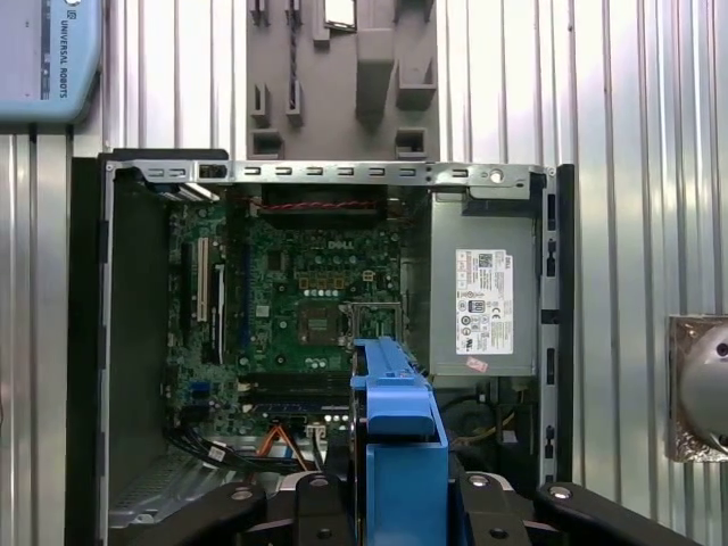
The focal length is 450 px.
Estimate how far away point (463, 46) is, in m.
0.502
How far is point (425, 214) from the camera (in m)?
0.360
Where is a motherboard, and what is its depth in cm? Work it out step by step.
Position in the image: (271, 304)
Edge pixels: (169, 314), (403, 321)
Size in the image = √((403 − 169)² + (321 − 314)²) = 234 px
Physical size ≈ 24.3 cm
Distance = focal length × physical size / size in the image = 450 × 24.3 / 234 = 46.7 cm
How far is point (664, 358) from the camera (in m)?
0.497
